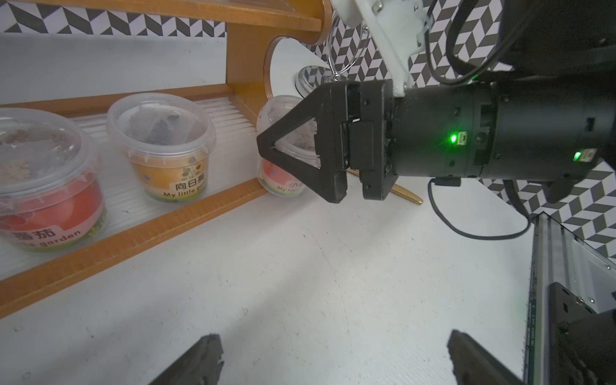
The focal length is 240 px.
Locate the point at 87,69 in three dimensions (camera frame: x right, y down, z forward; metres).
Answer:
(-0.287, -0.150, 0.342)

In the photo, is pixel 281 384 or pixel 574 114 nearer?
pixel 574 114

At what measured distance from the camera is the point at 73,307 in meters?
0.174

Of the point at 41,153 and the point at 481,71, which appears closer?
the point at 481,71

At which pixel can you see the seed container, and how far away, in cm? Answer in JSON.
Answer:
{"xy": [279, 182], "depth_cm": 25.6}

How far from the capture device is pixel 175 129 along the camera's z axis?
0.204m

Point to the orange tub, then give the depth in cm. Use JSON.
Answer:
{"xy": [171, 167], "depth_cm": 19.3}

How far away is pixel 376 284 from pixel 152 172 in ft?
0.761

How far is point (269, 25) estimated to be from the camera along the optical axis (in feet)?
0.667

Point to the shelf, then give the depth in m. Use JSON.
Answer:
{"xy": [145, 230], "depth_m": 0.202}

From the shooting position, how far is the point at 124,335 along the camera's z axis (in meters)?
0.171

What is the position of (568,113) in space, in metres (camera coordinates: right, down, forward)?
(0.128, -0.037, 0.110)

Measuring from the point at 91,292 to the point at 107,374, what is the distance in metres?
0.056

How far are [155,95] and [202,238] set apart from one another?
12.1 centimetres

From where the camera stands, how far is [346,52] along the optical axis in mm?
668

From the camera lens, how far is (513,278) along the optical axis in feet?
1.070

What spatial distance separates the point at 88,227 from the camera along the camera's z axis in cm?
17.8

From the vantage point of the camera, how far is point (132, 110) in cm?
19.7

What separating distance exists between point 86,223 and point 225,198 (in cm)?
10.0

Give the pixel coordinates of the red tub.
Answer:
(39,204)

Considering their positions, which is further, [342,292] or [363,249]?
[363,249]
